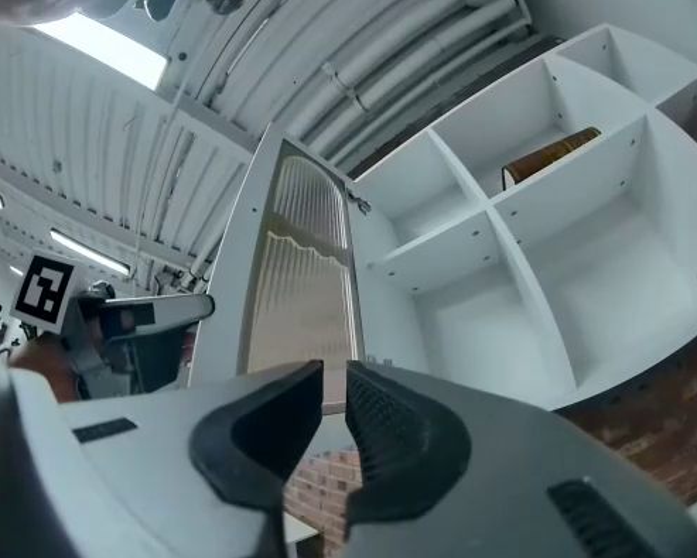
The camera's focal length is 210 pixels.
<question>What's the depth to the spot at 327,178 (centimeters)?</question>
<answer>The camera is 51.5 centimetres from the spot at 327,178.</answer>
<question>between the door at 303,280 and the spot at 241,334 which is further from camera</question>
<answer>I think the door at 303,280.</answer>
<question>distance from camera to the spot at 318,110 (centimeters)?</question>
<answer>About 89.1 centimetres.</answer>
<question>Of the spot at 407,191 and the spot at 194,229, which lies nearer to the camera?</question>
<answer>The spot at 407,191 is nearer.</answer>
